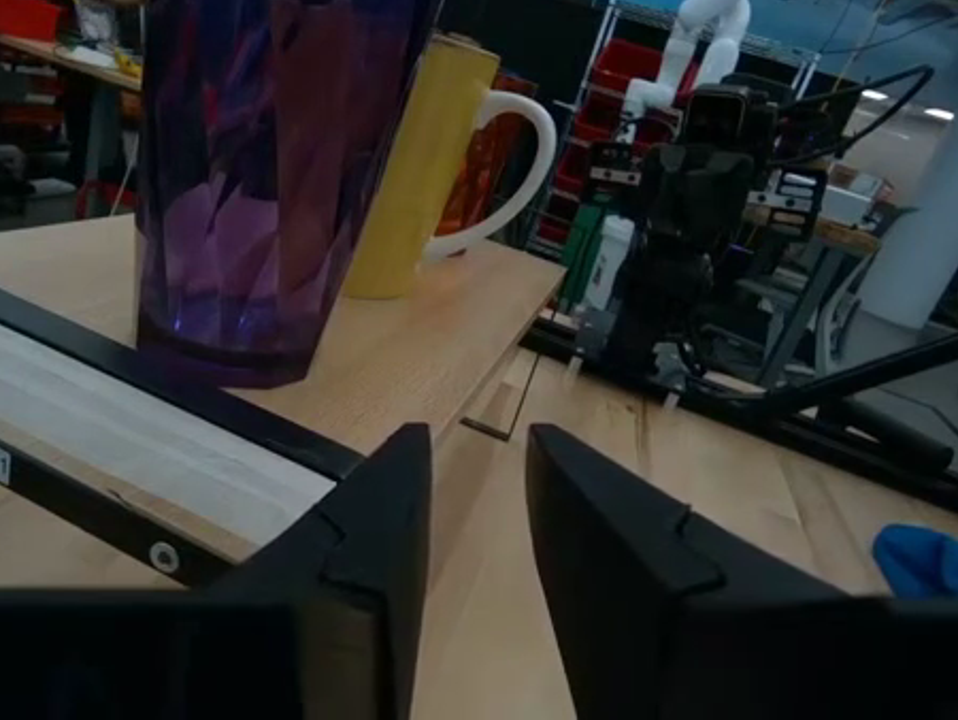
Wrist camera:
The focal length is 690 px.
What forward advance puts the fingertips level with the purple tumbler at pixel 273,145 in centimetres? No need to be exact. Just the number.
10

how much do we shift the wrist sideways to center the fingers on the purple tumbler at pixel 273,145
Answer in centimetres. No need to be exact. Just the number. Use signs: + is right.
-5

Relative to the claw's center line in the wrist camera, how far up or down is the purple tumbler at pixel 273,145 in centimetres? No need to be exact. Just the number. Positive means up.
4

